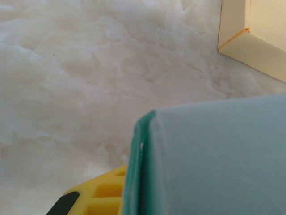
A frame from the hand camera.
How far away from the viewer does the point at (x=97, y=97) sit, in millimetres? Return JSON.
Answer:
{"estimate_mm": 157}
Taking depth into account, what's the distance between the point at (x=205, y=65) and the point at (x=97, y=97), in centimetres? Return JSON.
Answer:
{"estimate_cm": 13.0}
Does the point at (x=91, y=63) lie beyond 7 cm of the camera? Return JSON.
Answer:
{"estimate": true}
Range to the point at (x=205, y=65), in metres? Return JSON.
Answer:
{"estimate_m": 0.205}
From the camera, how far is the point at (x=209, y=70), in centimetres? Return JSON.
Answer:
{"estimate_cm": 20.6}
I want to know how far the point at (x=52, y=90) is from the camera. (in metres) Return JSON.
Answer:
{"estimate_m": 0.145}
